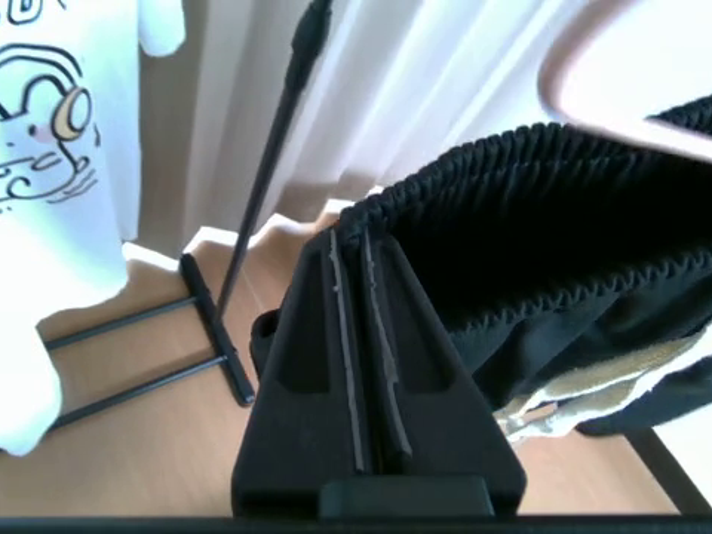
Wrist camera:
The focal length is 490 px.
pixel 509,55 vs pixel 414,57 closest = pixel 414,57
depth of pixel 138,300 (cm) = 109.3
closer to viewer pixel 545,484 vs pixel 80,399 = pixel 80,399
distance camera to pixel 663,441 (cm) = 133.9
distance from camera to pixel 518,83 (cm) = 130.8
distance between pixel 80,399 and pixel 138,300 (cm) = 25.3
